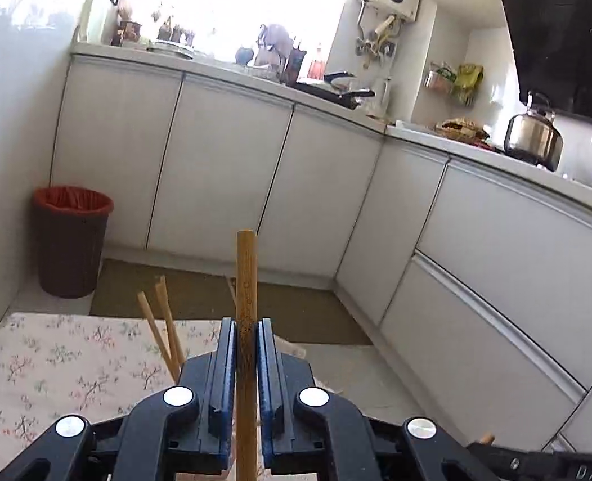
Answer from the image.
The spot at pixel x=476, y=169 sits 0.91 meters from the camera.
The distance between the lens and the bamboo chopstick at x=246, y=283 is 0.13 meters.
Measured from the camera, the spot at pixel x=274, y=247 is 1.39 meters away.
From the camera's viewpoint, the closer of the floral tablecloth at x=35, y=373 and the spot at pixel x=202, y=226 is the floral tablecloth at x=35, y=373.
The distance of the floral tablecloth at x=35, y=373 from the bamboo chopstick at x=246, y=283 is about 0.44 meters.
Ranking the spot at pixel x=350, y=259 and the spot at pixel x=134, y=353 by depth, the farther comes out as the spot at pixel x=350, y=259.
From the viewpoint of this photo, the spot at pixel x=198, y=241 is 1.27 meters away.
